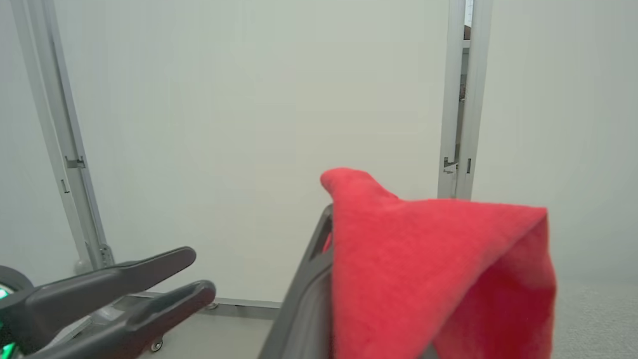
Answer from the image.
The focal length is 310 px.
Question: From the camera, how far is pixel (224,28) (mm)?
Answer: 731 mm.

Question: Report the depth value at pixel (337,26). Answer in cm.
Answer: 68.3 cm.

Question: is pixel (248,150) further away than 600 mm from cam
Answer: Yep.

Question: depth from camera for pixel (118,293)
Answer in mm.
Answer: 160 mm.

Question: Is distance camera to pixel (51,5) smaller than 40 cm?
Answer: Nope.

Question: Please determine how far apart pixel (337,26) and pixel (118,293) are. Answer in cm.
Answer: 66.8 cm.

